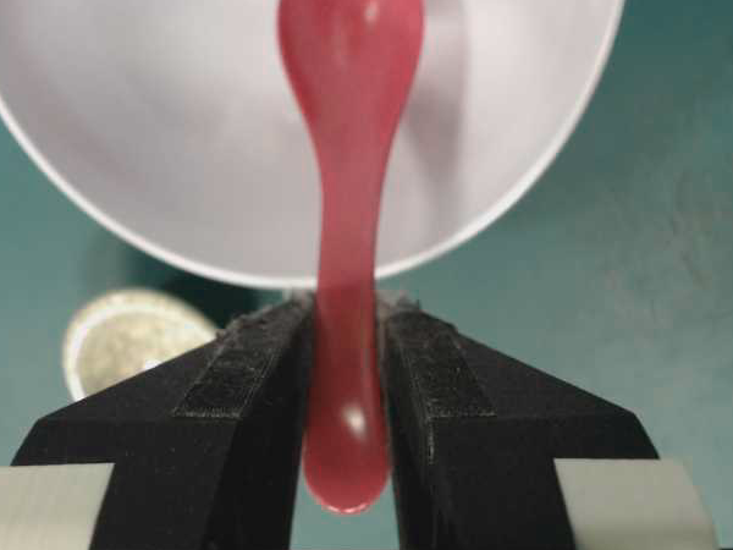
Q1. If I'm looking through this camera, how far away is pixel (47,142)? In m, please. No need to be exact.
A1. 0.20

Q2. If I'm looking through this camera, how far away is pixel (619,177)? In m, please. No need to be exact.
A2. 0.25

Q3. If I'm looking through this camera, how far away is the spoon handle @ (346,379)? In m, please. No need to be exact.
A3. 0.16

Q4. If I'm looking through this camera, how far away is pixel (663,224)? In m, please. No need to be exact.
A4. 0.25

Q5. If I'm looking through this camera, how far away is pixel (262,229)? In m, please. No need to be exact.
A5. 0.21

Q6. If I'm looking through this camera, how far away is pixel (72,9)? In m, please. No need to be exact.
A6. 0.21

